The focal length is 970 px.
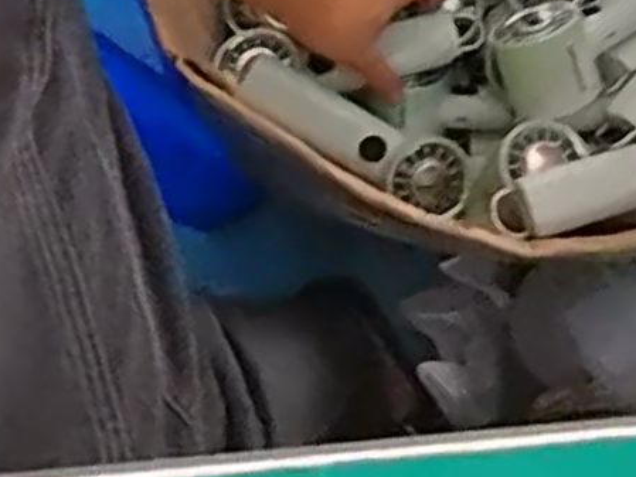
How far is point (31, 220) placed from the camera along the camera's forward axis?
15.85 inches

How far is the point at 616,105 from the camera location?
2.137 feet

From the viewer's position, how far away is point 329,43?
2.016 feet

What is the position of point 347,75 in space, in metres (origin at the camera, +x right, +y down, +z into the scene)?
(0.023, -0.119, 0.701)

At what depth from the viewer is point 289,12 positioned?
1.979ft

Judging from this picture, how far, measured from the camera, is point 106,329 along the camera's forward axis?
0.422 meters

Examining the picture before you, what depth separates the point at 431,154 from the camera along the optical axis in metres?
0.675

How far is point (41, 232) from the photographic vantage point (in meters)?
0.405

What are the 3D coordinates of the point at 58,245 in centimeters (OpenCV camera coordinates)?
(-10.2, 0.2, 40.9)

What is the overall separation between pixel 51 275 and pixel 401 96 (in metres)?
0.361

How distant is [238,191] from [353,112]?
300 mm

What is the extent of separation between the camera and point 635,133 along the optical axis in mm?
632

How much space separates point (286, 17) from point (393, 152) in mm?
126

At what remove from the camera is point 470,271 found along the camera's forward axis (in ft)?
2.839

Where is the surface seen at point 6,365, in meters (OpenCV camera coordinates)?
(-0.117, 0.047, 0.397)
